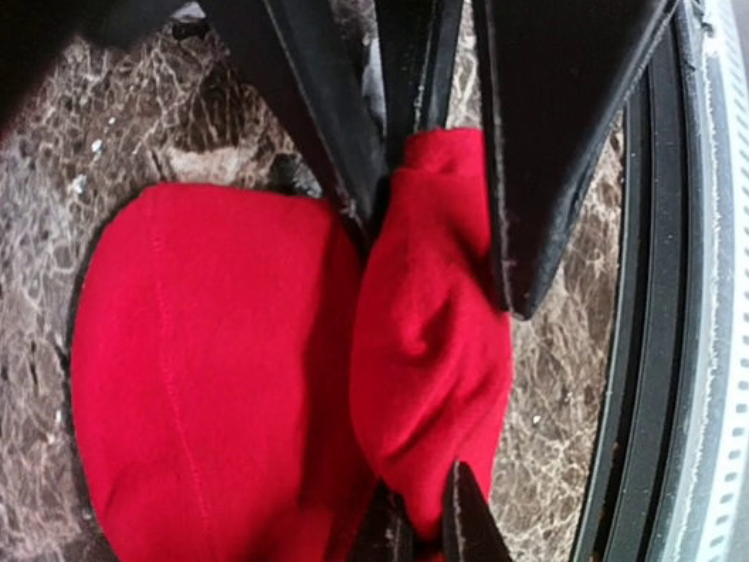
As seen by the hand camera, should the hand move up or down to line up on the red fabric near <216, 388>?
up
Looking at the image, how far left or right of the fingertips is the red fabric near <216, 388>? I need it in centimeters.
left 3.9 centimetres
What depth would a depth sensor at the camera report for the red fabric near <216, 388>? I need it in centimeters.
about 8.0 centimetres
